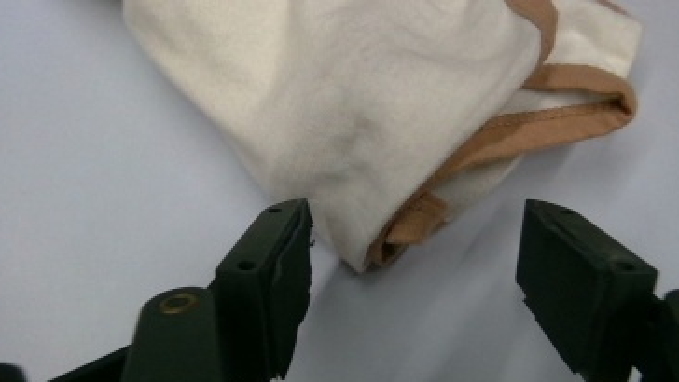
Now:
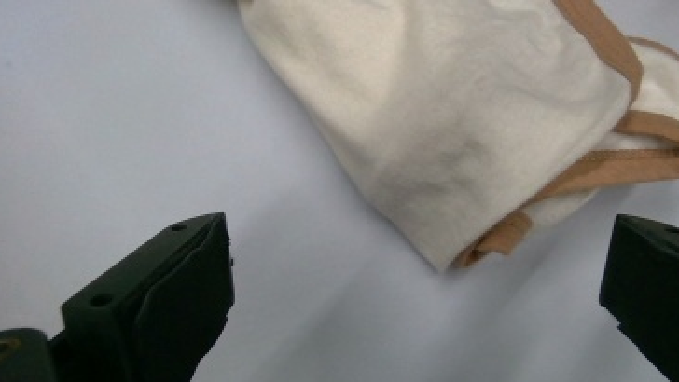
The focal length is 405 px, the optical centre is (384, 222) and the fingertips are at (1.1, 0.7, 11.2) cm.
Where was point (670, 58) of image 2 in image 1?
[591, 1]
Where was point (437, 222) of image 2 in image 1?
[343, 216]
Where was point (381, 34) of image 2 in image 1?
[262, 13]
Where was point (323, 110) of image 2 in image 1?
[208, 107]
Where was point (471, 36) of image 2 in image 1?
[358, 2]
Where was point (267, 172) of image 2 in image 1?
[170, 184]
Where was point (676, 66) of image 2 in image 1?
[598, 9]
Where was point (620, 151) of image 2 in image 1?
[540, 112]
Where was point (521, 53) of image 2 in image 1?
[418, 14]
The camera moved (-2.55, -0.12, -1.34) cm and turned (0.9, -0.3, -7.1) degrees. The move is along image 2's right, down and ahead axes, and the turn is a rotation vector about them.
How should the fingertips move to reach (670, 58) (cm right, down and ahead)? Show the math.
Match in image 1: (591, 1)
Lens distortion: small
Without the rotation = (591, 1) rotated by (-0.9, 0.3, 7.1) degrees = (617, 36)
Shift in x = 617 - 670 = -53 px
Pixels from centre = 617 - 384 = 233 px
Depth = (focal length * move right - pixels from centre * move ahead) / shift = (405 * (-2.55) - 233 * (-1.34)) / (-53) = (-1032.75 - (-312.22)) / (-53) = -720.53 / (-53) = 13.6 cm
Right of the camera: about 9.8 cm
Down from the camera: about -5.5 cm
Offset = (right, down, depth) - fingertips = (9.8, -5.5, 13.6) - (1.1, 0.7, 11.2) = (8.7, -6.2, 2.4) cm
Between the fingers? no
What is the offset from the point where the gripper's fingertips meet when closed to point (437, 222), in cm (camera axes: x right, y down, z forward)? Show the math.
Match in image 1: (343, 216)
Lens distortion: small
Without the rotation = (343, 216) rotated by (-0.9, 0.3, 7.1) degrees = (346, 217)
Shift in x = 346 - 437 = -91 px
Pixels from centre = 346 - 384 = -38 px
Depth = (focal length * move right - pixels from centre * move ahead) / shift = (405 * (-2.55) - (-38) * (-1.34)) / (-91) = (-1032.75 - 50.92) / (-91) = -1083.67 / (-91) = 11.9 cm
Right of the camera = (x - centre x) * depth / focal length = (437 - 384) * 11.9 / 405 = 1.6 cm
Down from the camera = (y - centre y) * depth / focal length = (222 - 222) * 11.9 / 405 = 0.0 cm
Offset = (right, down, depth) - fingertips = (1.6, 0.0, 11.9) - (1.1, 0.7, 11.2) = (0.5, -0.7, 0.7) cm
Between the fingers? maybe
